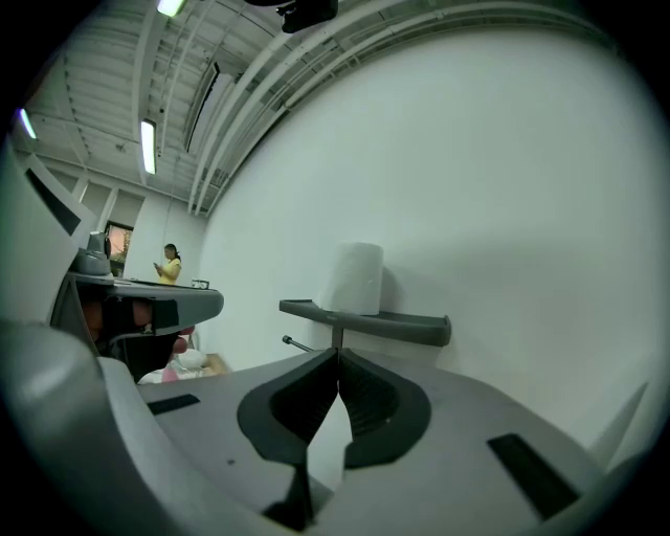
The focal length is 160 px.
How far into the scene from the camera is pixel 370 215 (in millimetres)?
353

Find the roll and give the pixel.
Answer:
(354,277)

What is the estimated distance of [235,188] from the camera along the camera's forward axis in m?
1.61

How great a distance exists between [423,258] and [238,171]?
2.67m

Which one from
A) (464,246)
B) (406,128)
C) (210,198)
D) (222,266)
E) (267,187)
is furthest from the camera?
(210,198)

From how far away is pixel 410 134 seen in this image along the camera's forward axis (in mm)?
321

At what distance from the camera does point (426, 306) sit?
0.788 ft

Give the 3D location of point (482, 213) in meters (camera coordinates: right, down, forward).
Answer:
(0.245, -0.096, 0.207)

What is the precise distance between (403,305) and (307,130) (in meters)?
1.02

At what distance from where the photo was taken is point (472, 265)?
0.21 meters

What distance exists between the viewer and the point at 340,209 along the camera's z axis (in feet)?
1.37

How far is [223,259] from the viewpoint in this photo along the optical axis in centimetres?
117.2

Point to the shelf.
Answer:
(366, 318)

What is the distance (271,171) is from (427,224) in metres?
1.03

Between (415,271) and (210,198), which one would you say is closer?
(415,271)

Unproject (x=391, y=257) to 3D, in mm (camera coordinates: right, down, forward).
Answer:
(103, -23, 299)

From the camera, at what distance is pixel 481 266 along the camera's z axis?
199 millimetres

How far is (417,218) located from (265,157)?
1.41m

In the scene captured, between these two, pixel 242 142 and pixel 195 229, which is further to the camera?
pixel 195 229
